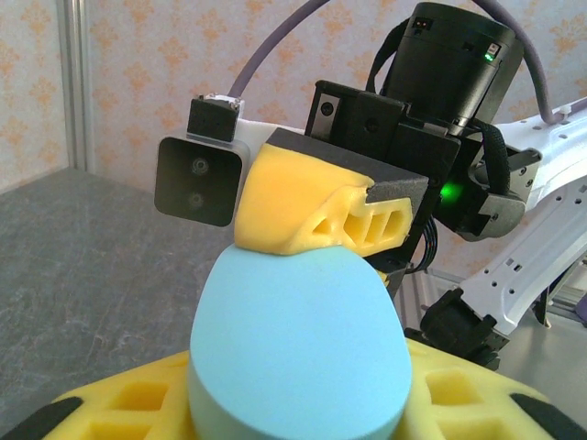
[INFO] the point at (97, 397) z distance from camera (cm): 6.3
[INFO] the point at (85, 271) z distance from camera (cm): 52.8
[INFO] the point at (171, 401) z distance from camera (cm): 6.3
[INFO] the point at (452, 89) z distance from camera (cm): 18.6
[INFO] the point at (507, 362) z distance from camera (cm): 56.9
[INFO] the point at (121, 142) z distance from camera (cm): 78.8
